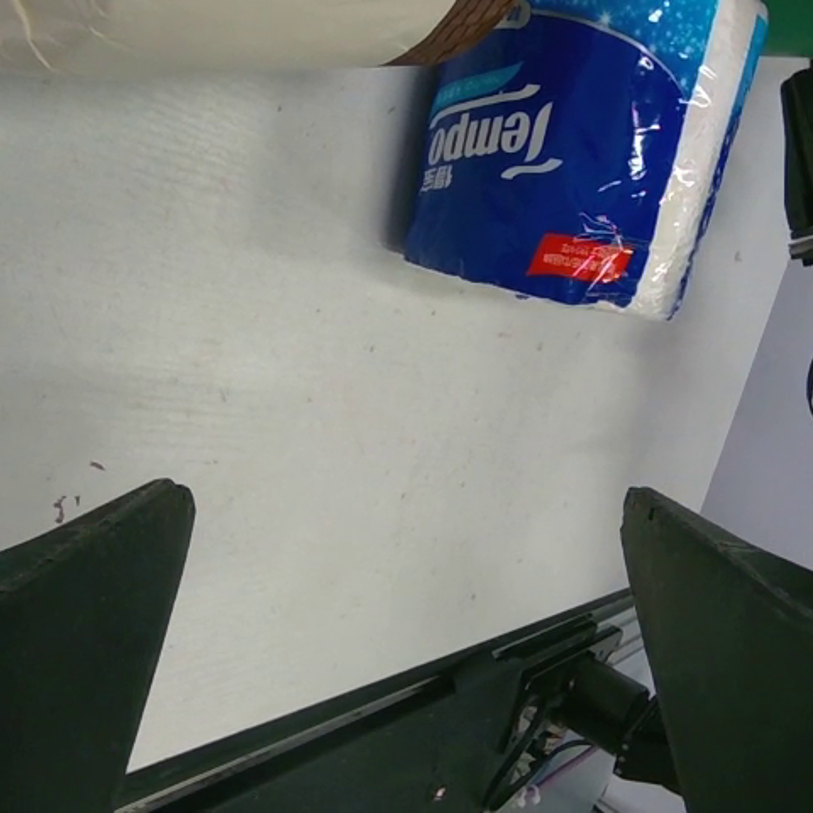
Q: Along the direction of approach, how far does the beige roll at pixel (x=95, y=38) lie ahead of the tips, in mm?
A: 34 millimetres
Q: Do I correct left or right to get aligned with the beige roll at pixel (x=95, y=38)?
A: left
